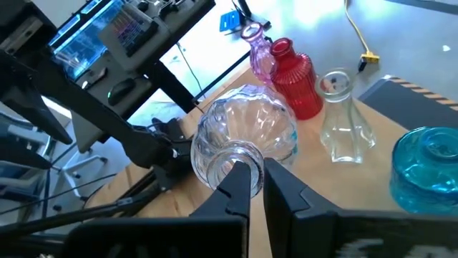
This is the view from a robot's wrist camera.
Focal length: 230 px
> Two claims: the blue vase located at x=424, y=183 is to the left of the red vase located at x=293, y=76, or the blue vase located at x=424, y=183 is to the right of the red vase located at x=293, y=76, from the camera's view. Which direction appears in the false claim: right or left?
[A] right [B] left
B
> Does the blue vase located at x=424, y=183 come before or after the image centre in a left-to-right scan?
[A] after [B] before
A
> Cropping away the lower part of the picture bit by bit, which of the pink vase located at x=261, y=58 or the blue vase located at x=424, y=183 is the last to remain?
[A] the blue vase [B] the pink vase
B
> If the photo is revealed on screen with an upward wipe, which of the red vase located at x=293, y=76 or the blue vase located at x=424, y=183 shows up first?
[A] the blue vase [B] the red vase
A
